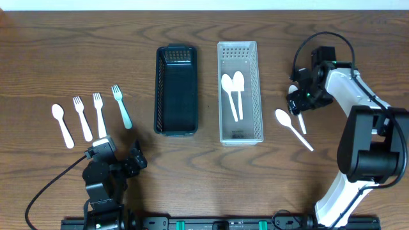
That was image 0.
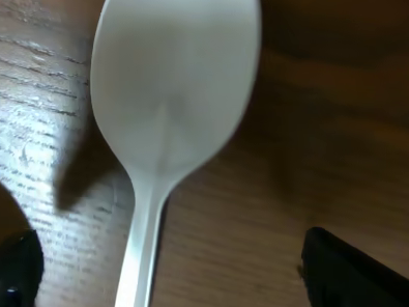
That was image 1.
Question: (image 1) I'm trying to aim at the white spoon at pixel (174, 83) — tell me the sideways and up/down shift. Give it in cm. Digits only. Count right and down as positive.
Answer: [+0.2, -5.0]

